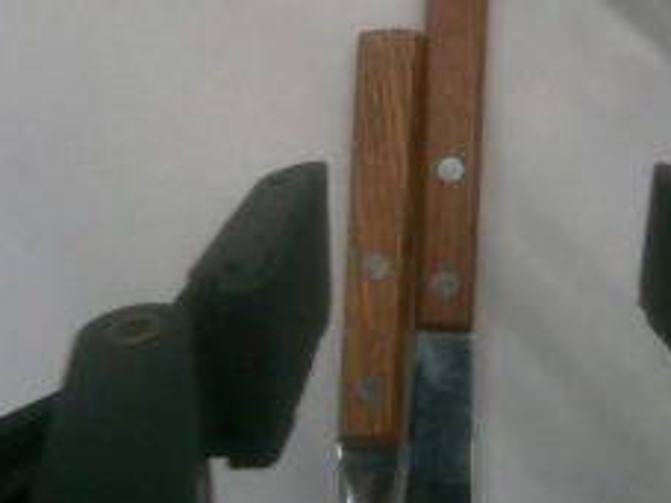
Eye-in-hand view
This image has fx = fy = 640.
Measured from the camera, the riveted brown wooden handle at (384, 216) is 15 centimetres away.
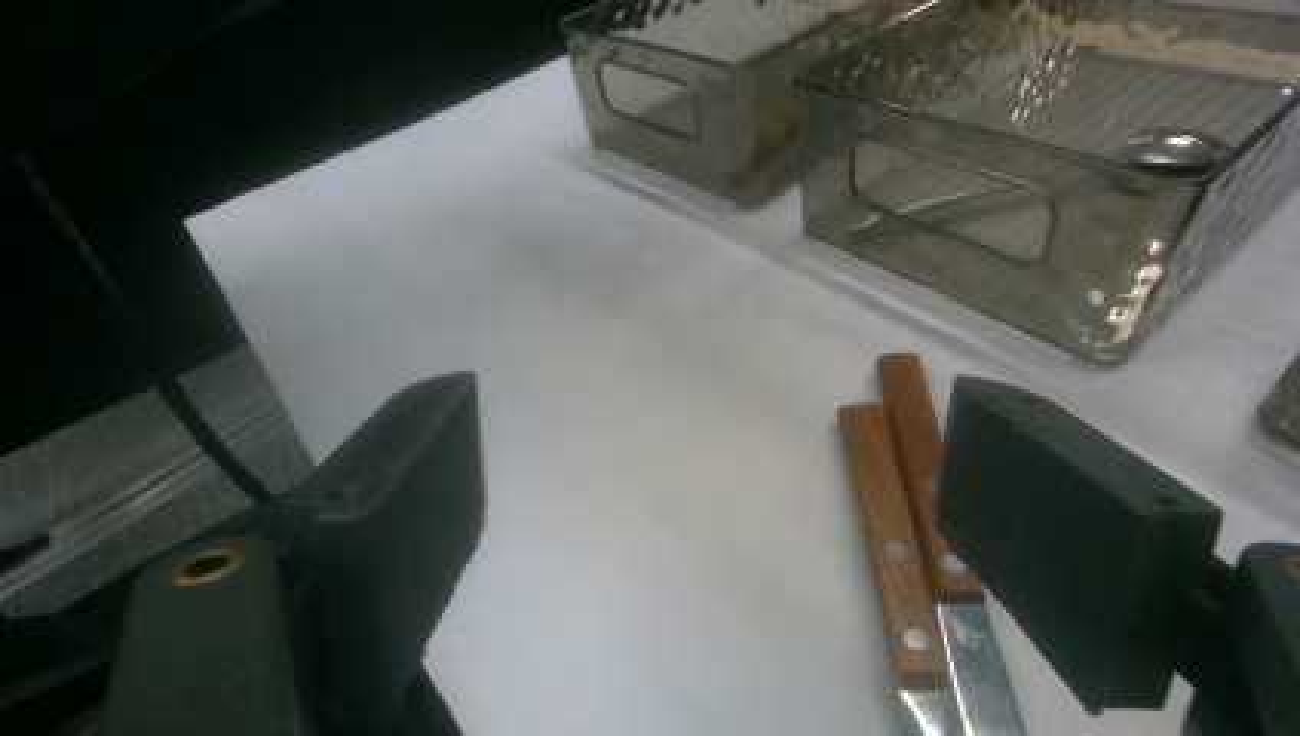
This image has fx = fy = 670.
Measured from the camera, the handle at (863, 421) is 23 centimetres away.
